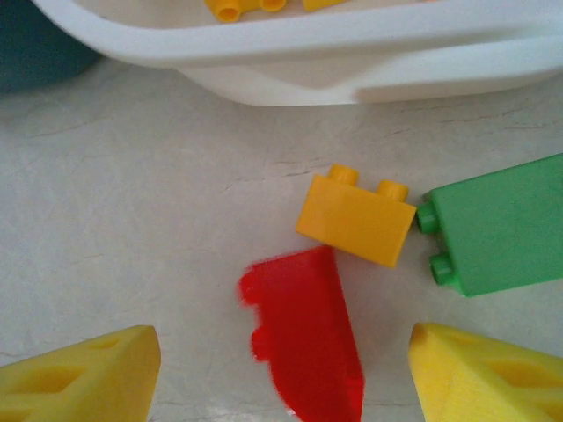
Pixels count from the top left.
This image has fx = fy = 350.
Query: Next: depth of the red lego seen at (303, 334) minus depth of the white bin seen at (352, 53). Report lengths in mm. A rough figure will do.
Result: by 38 millimeters
Query: What's the distance from my viewpoint to the pale marbled tabletop seen at (115, 176), in mm? A rough figure will do.
Result: Looks like 141 millimeters.
Query: Need depth of the spot at pixel (393, 61) from the camera. Report lengths in mm. A rough figure will do.
Result: Its depth is about 70 millimeters.
Query: Say the depth of the spot at pixel (113, 316). Report lengths in mm. A rough figure will do.
Result: Roughly 139 millimeters.
